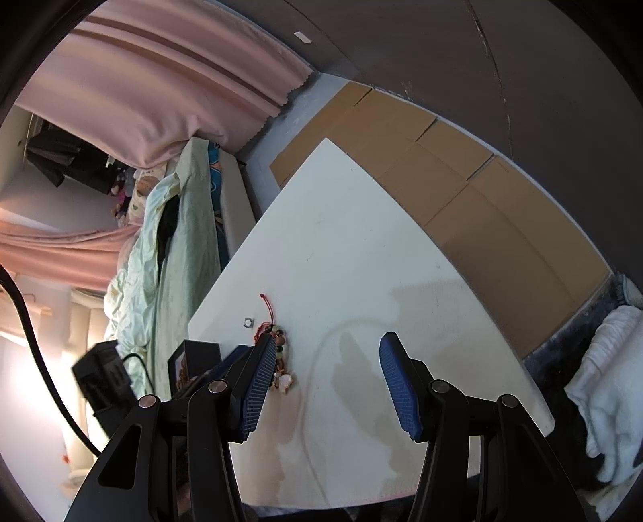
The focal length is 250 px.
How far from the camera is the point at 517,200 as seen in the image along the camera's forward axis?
45.9cm

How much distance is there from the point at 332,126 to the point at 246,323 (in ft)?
3.43

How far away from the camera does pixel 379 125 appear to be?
81.7 centimetres

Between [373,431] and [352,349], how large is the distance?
0.231 ft

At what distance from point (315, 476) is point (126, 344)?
1009 mm

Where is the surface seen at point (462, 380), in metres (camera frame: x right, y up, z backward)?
(0.088, -0.067, -0.131)

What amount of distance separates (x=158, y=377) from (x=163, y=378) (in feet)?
0.21

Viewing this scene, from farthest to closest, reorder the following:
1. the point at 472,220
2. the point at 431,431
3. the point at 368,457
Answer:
the point at 472,220
the point at 368,457
the point at 431,431

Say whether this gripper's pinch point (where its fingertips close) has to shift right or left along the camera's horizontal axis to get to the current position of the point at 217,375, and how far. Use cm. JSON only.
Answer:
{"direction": "left", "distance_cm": 10.4}

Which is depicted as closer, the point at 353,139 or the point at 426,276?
the point at 426,276

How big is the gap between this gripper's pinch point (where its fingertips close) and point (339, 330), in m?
0.08

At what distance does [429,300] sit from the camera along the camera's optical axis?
160mm

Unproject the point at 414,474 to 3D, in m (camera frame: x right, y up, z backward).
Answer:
(0.066, -0.145, -0.130)

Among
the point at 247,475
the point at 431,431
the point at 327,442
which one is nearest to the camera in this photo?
the point at 431,431

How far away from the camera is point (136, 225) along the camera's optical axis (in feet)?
4.95

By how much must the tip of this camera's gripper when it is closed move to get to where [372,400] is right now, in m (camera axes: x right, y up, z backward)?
(0.035, -0.059, -0.043)

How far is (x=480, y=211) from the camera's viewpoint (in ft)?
1.72

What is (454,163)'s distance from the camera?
0.59m

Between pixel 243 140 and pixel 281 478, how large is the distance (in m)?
1.75

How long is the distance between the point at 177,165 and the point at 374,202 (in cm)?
149.2

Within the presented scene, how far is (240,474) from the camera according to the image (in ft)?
0.84

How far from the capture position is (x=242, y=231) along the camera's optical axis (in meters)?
0.88

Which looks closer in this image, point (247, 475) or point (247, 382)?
point (247, 382)

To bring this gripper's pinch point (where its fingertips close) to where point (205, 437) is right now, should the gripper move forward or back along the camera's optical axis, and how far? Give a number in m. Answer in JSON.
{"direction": "back", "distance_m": 0.077}

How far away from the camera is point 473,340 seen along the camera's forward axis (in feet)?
0.43

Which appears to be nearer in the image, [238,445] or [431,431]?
[431,431]

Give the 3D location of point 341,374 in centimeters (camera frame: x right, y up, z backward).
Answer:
(1.4, -8.2, -19.7)
